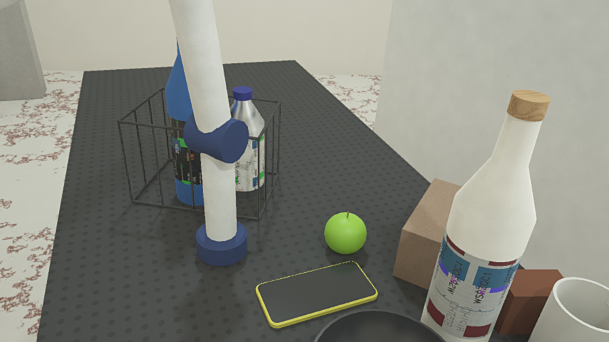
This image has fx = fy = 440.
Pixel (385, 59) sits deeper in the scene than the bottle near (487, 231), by 116 cm.
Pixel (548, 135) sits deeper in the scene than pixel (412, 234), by 41 cm.
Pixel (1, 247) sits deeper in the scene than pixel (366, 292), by 94 cm.
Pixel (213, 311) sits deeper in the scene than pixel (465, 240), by 11 cm.
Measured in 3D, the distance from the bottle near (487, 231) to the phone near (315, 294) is 24 cm.
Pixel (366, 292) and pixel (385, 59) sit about 116 cm from each other.
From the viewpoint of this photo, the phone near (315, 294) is 56 cm away.
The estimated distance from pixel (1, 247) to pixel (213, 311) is 134 cm.
